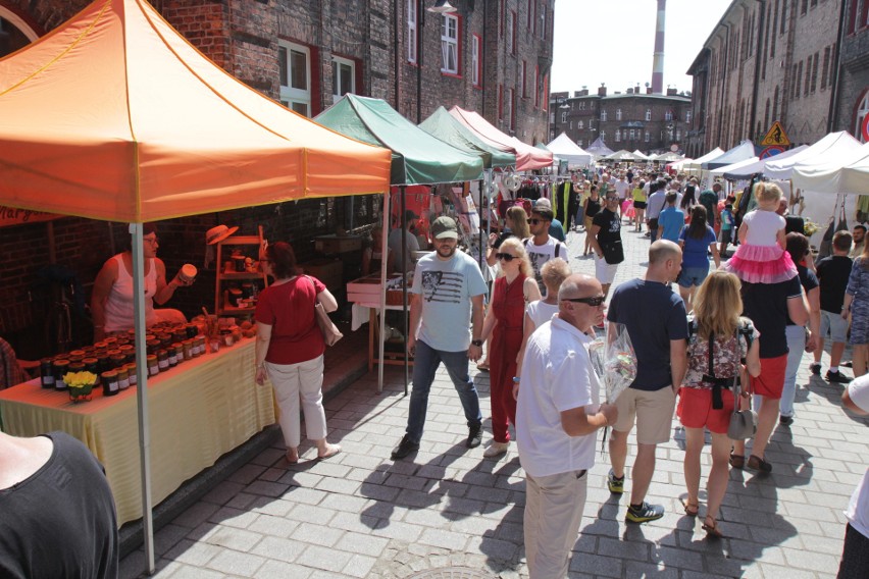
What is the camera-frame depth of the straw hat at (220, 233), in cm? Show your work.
Opposite edges: (206, 244), (237, 226)
True size parallel to the image plane ≈ 33.8 cm
Apparent size = √((237 - 206)² + (244 - 226)²) = 36 px
Focal length ≈ 640 px
Distance from the camera = focal length · true size / apparent size = 640 · 33.8 / 36 = 600.9 cm
